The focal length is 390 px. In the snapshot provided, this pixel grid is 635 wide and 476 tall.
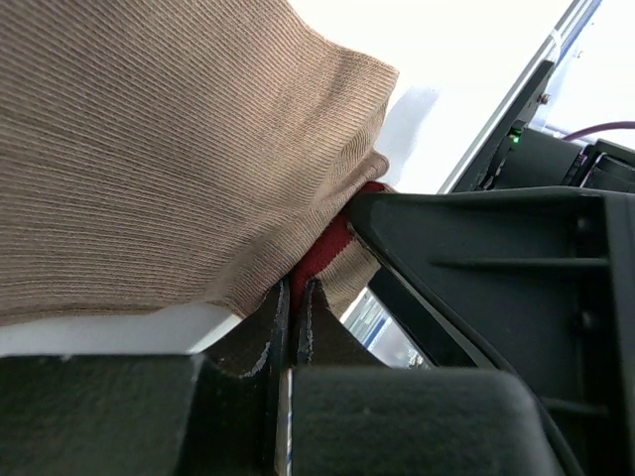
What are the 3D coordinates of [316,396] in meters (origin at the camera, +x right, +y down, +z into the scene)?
(0.000, 0.013, 0.032)

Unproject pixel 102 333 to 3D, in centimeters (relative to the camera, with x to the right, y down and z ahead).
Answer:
(-5.2, 2.3, 9.4)

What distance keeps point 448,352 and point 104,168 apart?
145 millimetres

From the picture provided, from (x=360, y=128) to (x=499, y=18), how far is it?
156mm

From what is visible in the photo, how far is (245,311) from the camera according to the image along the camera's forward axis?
132 mm

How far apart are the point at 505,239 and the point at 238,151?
0.090 metres

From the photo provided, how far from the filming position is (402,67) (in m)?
0.153

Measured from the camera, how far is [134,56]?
6.5 centimetres

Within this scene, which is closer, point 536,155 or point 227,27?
point 227,27

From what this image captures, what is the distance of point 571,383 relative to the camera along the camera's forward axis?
107mm

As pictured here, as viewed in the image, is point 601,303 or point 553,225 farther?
point 553,225

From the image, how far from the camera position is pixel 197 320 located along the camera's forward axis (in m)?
0.124

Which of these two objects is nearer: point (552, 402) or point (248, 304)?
point (552, 402)

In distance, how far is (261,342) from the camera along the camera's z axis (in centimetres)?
8.5

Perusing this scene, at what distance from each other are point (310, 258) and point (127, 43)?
9.2 cm

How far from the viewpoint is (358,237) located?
0.477 ft

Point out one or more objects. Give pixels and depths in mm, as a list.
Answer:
- tan sock (149, 149): 77 mm
- red sock (322, 253): 143 mm

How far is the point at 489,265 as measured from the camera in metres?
0.121
